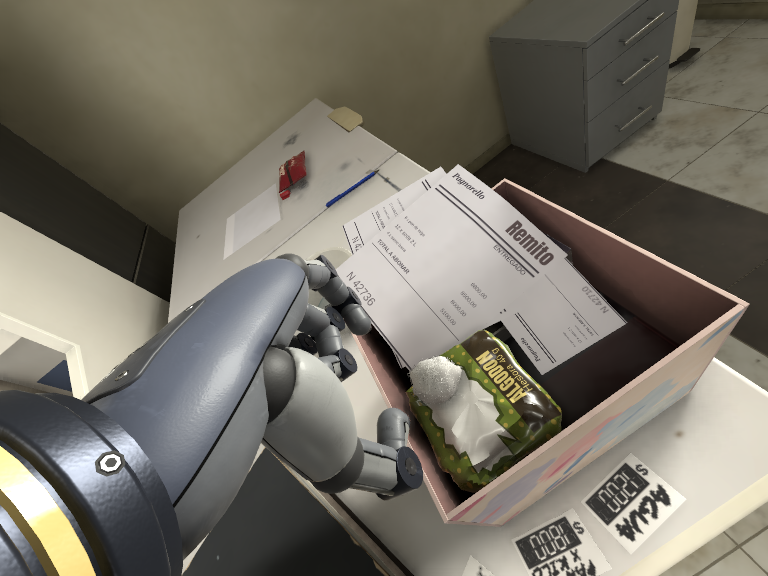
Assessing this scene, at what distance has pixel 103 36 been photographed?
3.460ft

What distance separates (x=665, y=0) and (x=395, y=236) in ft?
5.466

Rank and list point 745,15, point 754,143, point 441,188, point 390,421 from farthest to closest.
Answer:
point 745,15, point 754,143, point 441,188, point 390,421

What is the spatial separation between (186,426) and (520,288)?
25.9 centimetres

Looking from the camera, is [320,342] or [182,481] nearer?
[182,481]

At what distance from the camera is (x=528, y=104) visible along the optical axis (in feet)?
5.276

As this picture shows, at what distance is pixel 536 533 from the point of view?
0.875 ft

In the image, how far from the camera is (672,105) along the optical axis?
1.561 metres

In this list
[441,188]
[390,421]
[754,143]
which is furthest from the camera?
[754,143]

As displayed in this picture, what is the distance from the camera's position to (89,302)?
2.459 ft

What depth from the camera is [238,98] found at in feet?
4.250

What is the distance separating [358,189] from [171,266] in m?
0.861

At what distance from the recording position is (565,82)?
1336mm

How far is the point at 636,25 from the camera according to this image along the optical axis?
3.910 ft

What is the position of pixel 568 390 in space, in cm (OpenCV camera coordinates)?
(13.6, 7.6, 23.8)

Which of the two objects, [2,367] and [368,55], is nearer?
[2,367]

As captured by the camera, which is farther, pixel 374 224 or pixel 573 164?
pixel 573 164

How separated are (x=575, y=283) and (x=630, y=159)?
1.700 meters

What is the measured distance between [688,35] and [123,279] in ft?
8.657

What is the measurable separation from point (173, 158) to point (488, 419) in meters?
1.575

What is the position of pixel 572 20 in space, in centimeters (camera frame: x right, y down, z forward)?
(73.8, -104.8, 126.6)

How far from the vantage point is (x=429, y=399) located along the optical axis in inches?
8.91

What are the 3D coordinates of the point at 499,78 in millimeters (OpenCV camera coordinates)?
(594, -1078, 1663)
